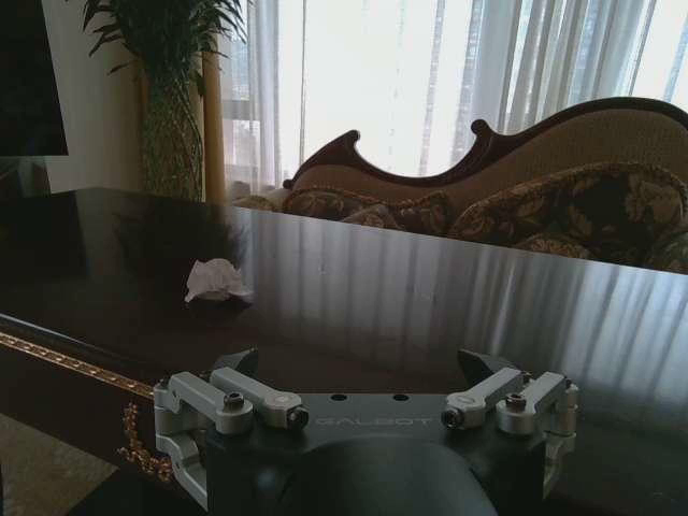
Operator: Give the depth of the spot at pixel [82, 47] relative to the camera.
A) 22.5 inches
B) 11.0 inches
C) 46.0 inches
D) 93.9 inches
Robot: D) 93.9 inches
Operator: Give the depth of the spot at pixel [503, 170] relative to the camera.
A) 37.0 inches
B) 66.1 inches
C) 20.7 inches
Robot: B) 66.1 inches
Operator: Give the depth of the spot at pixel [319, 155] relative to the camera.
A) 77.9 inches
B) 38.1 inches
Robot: A) 77.9 inches
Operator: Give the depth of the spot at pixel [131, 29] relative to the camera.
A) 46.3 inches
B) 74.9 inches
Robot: B) 74.9 inches
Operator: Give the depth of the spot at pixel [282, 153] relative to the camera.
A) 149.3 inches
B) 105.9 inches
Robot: B) 105.9 inches
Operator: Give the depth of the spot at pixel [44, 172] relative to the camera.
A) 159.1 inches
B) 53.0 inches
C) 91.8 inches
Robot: C) 91.8 inches
